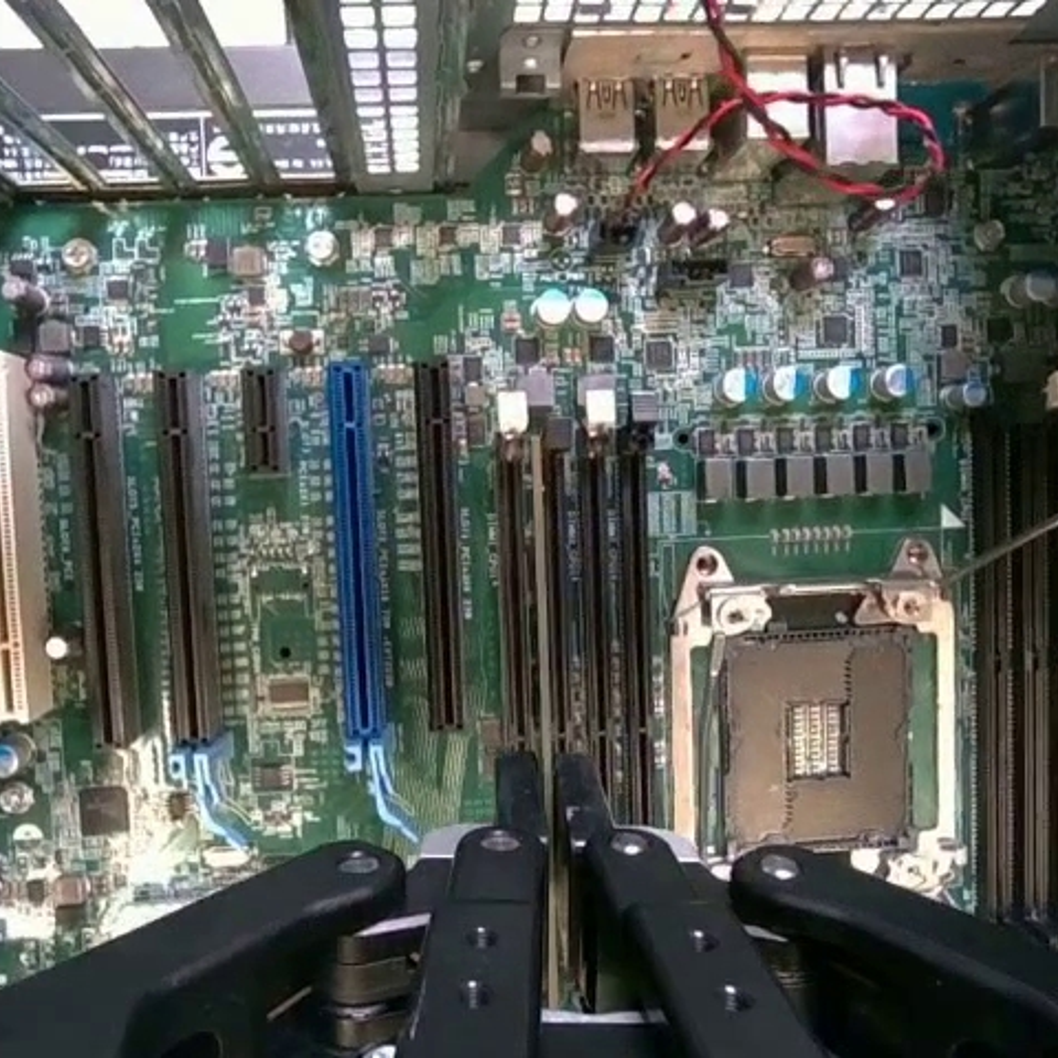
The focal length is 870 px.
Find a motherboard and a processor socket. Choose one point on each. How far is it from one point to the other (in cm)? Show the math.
Motherboard: at (281, 289), depth: about 21.4 cm
Processor socket: at (807, 741), depth: about 22.6 cm
Difference across the image: about 17.7 cm
Depth difference = 22.6 - 21.4 = 1.2 cm
Straight-line distance = sqrt(difference across the image^2 + depth difference^2) = sqrt(17.7^2 + 1.2^2) = 17.7 cm
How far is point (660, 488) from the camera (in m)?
0.222
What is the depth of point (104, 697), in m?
0.207
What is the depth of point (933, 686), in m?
0.229
